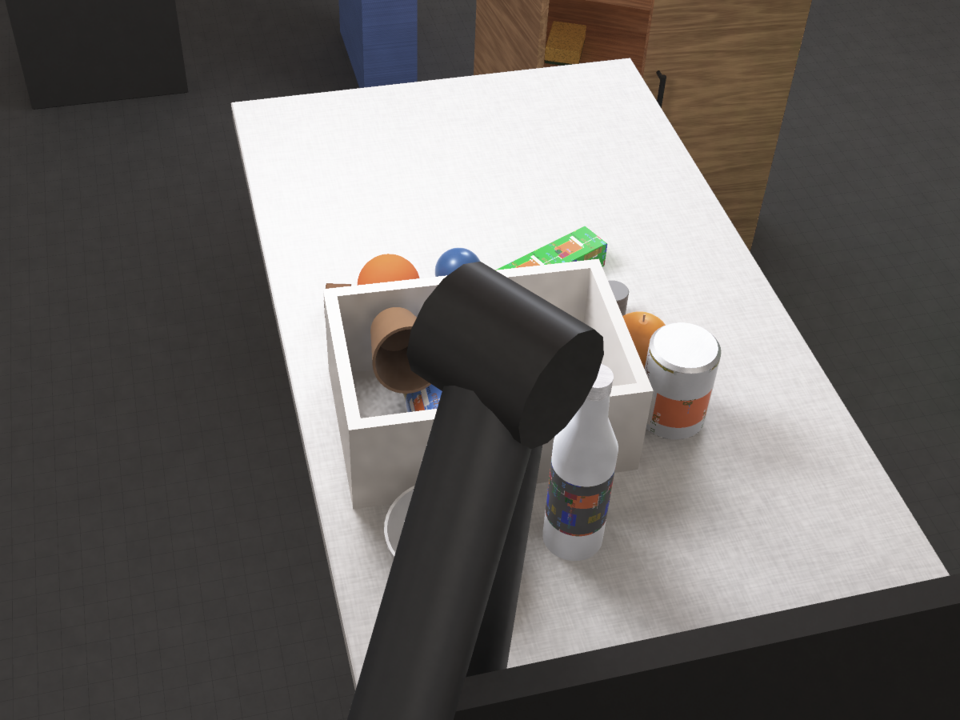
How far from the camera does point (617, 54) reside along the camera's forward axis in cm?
276.9

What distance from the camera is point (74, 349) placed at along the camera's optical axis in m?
2.698

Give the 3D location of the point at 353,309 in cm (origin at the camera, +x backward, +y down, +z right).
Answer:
(-135.2, -5.4, -13.4)

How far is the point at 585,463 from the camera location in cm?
115.4

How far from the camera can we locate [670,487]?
1.324m

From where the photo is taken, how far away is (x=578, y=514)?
120.2 centimetres

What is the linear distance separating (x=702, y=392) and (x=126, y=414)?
1.568 meters

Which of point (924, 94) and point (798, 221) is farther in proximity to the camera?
point (924, 94)

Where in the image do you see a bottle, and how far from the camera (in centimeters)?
(582, 477), 116.4 centimeters

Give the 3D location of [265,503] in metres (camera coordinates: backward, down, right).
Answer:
(-2.429, 0.273, -0.408)

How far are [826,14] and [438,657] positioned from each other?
138.00 inches

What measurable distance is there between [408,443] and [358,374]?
8.08 inches

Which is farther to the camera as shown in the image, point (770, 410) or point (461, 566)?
point (770, 410)

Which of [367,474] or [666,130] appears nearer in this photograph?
[367,474]

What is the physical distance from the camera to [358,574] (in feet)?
4.049

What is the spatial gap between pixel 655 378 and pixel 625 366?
4.4 cm

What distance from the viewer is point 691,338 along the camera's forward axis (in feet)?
4.341

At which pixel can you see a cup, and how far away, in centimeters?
(394, 351), 135.7 centimeters

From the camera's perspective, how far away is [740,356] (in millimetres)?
1465
